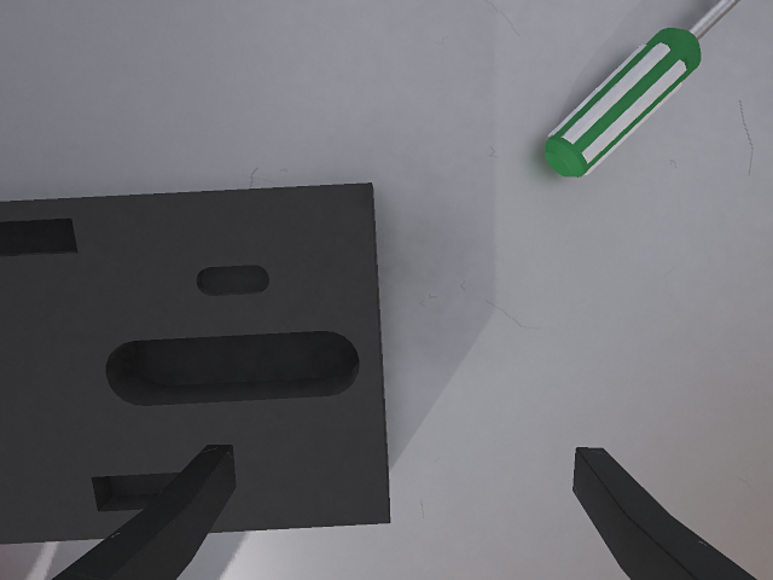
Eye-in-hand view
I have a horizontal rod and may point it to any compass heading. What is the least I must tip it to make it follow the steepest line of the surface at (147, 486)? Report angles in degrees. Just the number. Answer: 0
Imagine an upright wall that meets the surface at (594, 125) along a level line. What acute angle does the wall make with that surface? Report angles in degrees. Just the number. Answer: 83
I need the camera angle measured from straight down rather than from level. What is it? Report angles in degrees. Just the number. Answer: 10
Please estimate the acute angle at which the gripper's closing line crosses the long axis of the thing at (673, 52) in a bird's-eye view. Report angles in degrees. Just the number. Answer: 44
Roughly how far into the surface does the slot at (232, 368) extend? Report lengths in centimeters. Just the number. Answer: 1.7
